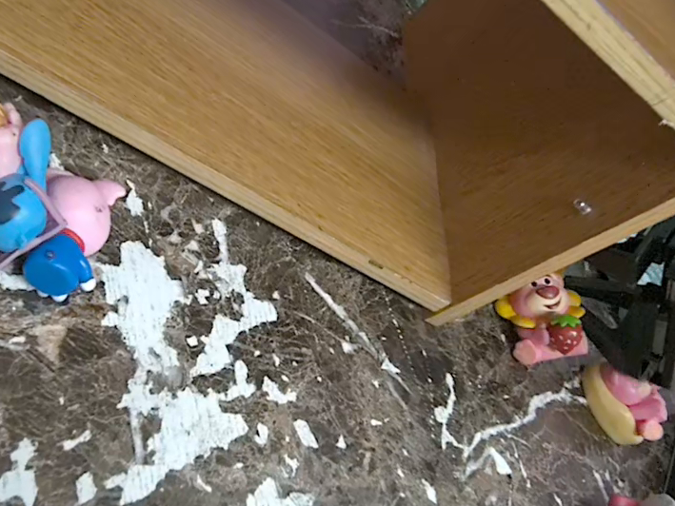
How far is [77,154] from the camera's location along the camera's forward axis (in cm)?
27.1

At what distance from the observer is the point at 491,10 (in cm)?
46.6

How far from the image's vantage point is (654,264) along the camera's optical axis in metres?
0.43

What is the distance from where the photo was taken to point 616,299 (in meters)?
0.50

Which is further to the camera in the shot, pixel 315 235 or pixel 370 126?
pixel 370 126

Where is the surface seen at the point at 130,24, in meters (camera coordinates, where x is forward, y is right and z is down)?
(0.297, -0.099, -0.101)

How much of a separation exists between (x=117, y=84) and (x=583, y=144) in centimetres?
23.9

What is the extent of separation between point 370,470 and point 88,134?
20.2cm

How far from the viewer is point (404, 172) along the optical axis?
1.357 feet

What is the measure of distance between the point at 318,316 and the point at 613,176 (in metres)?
0.16

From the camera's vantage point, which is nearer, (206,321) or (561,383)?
(206,321)

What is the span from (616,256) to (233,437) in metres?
0.28

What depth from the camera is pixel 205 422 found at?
261 millimetres

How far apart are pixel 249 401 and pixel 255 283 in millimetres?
58

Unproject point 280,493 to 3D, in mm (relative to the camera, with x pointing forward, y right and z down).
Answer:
(273, -27, 98)

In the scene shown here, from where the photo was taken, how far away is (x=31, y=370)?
218 mm

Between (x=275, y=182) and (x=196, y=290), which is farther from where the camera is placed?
(x=275, y=182)

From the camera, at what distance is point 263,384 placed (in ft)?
0.95

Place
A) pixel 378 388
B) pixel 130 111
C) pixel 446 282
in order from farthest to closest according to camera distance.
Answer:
pixel 446 282 → pixel 378 388 → pixel 130 111

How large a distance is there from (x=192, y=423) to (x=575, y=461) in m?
0.30

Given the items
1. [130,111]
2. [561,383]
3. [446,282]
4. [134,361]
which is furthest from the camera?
[561,383]

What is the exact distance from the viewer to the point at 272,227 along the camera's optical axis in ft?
1.11

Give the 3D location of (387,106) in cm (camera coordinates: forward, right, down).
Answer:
(43.6, 2.9, -8.9)
